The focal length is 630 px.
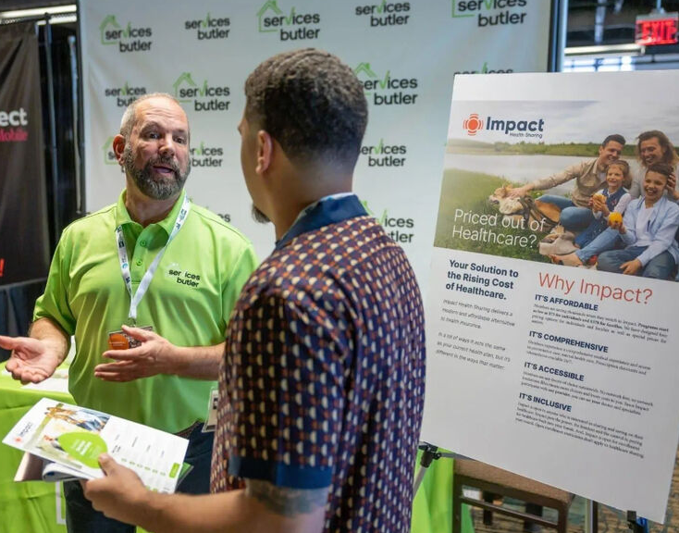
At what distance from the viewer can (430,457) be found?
2.03m

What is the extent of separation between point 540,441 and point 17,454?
80.1 inches

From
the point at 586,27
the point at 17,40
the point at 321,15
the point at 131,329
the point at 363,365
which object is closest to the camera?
the point at 363,365

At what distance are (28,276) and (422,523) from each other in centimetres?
323

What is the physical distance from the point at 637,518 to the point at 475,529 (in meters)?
1.86

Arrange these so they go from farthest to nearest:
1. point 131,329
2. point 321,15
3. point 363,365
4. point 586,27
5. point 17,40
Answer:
1. point 586,27
2. point 17,40
3. point 321,15
4. point 131,329
5. point 363,365

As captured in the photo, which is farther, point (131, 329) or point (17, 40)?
point (17, 40)

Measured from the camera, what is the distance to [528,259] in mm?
1808

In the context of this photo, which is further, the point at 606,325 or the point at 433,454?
the point at 433,454

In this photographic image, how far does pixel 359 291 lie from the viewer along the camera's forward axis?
860mm

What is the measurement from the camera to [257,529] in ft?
2.66

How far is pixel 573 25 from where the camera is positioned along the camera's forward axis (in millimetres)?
8025

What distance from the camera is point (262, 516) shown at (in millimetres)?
809

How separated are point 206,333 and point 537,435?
0.96 m

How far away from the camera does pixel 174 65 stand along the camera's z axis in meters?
3.63

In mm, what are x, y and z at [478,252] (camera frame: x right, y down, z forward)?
(421, -43, 1920)

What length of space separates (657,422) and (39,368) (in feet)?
5.22

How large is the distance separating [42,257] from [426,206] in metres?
2.69

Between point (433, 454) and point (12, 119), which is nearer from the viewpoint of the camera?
point (433, 454)

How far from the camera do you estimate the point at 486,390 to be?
1857mm

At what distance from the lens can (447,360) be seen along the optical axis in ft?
6.35

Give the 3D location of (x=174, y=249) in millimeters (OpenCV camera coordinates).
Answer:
(-472, -49, 1799)

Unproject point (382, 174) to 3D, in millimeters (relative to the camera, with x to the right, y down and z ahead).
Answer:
(220, -472, 3245)
